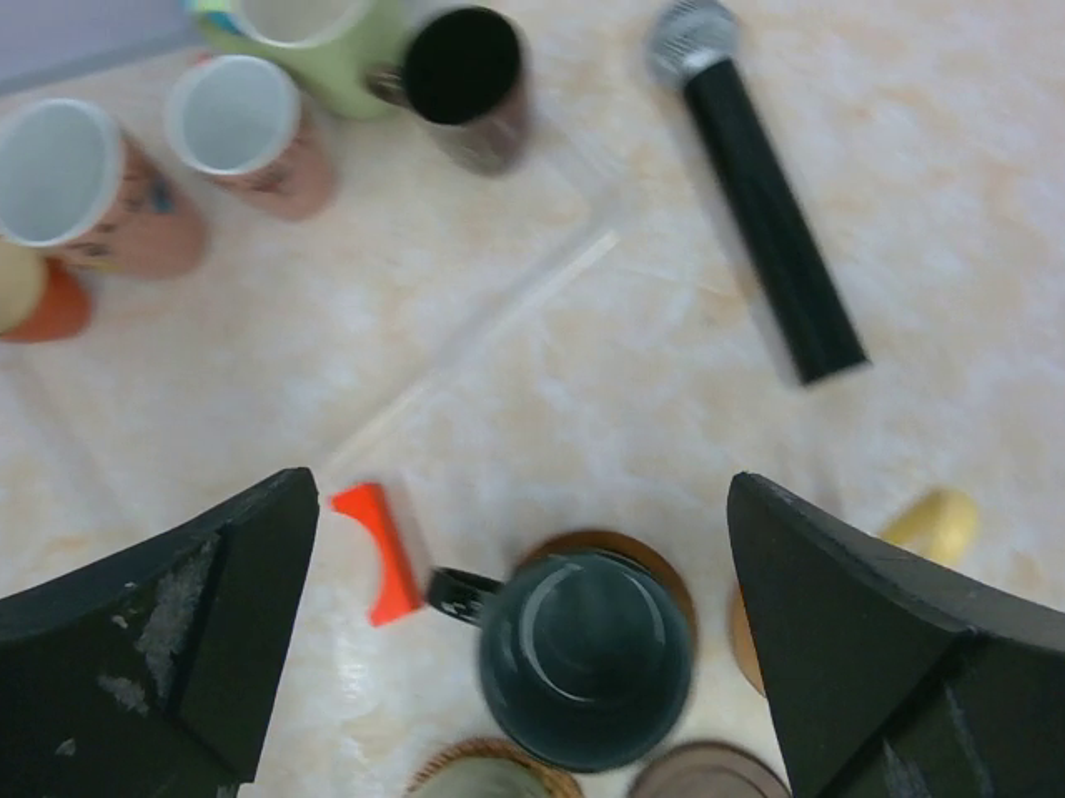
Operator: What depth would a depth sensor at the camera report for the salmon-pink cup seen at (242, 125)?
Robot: From the lens, the salmon-pink cup seen at (242, 125) is about 39.7 centimeters away.
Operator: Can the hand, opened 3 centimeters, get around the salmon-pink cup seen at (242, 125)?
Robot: no
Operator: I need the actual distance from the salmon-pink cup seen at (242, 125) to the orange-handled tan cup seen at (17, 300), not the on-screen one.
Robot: As the crow flies, the salmon-pink cup seen at (242, 125) to the orange-handled tan cup seen at (17, 300) is 17.1 centimeters.
